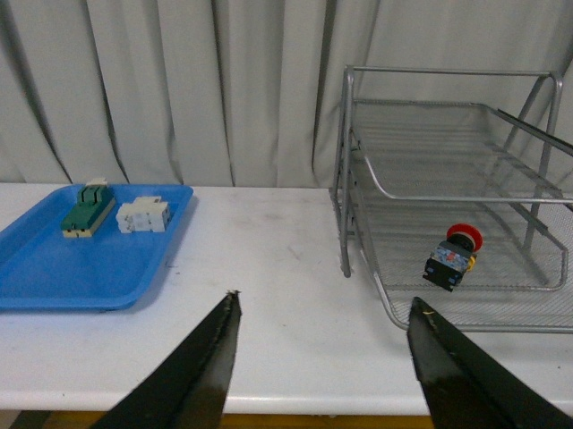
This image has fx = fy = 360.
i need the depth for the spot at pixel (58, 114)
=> 65.9 centimetres
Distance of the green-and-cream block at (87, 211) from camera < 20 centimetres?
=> No
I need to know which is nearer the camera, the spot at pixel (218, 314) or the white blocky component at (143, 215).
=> The spot at pixel (218, 314)
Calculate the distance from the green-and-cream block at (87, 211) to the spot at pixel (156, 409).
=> 63.3 centimetres
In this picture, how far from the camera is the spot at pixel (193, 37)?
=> 57.4 centimetres
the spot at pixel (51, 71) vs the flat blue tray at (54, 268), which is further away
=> The spot at pixel (51, 71)
